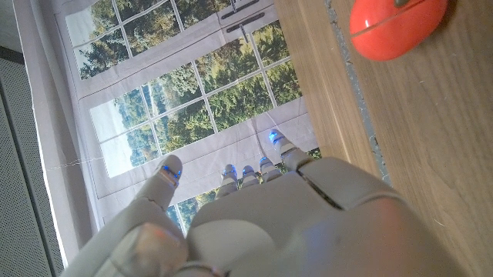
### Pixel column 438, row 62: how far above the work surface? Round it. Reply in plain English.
Its height is 0 cm.

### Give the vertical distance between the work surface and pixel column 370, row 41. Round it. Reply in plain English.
It's 5 cm up.

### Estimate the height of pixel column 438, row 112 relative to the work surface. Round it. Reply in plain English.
Its height is 0 cm.

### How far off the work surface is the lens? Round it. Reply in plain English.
The camera is at 15 cm.

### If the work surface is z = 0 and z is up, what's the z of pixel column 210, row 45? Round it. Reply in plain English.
It's 22 cm up.

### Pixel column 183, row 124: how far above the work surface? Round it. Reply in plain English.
It's 37 cm up.

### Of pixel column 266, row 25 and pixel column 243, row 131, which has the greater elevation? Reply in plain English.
Pixel column 243, row 131 is higher.

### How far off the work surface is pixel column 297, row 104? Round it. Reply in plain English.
Its height is 2 cm.

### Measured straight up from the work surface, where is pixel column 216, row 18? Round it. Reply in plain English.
Its height is 18 cm.

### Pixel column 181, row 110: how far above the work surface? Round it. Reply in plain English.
Its height is 37 cm.

